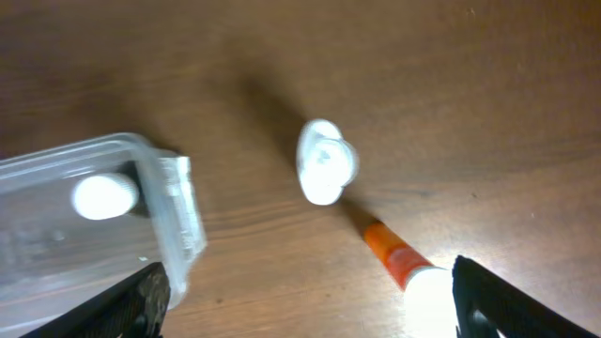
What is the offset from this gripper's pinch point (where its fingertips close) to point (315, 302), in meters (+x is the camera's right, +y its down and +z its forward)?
(0.018, 0.108, 0.227)

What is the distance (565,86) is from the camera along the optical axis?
31.2 cm

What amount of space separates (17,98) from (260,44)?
0.842 feet

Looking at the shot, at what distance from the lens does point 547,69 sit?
31.1cm

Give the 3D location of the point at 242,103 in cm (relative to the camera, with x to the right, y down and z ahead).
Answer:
(-5.6, -6.6, 31.2)

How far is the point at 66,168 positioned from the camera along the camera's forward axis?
0.312 metres

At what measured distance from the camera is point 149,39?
1.012 ft

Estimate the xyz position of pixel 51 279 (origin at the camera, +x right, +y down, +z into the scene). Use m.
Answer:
(-0.261, 0.118, 0.319)

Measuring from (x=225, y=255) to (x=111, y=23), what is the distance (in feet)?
0.871

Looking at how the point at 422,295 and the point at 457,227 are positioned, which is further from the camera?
the point at 457,227

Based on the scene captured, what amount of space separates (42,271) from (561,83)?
576 millimetres

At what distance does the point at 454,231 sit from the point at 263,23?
11.50 inches

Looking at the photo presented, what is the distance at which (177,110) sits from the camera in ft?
1.023

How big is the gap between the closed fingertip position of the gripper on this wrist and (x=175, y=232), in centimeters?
16.1

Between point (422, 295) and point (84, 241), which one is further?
point (84, 241)

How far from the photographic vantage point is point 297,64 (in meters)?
0.310

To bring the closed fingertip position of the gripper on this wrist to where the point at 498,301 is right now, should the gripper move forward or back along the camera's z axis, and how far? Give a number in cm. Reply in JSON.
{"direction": "back", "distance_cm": 2.4}

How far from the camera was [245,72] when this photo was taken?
310 mm

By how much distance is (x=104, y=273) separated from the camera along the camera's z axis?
0.319 metres

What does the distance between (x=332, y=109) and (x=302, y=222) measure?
12.0cm

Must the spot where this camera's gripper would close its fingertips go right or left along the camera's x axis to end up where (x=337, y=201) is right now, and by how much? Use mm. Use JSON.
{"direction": "right", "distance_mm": 41}

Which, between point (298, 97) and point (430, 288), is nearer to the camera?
point (430, 288)

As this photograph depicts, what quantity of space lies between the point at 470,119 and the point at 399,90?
7.9cm

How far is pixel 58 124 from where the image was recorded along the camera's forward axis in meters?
0.312

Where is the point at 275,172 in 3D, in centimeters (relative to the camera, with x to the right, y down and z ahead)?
(-2.3, 0.4, 31.5)
